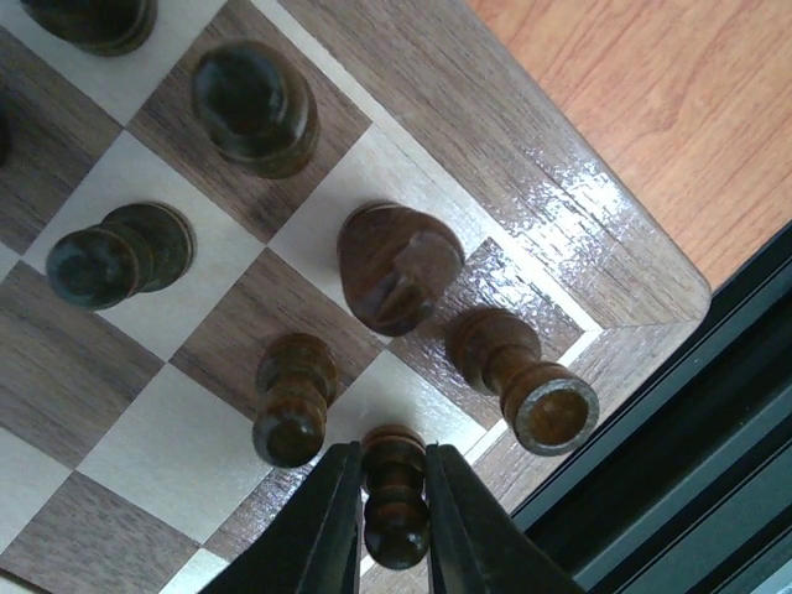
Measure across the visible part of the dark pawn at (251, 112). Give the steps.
Physical size ≈ 1.2 cm
Endpoints: (212, 139), (303, 78)
Apparent size = √((303 − 212)² + (139 − 78)²) = 110 px
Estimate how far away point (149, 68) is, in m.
0.080
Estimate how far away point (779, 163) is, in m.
0.126
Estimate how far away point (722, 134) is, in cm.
12.2
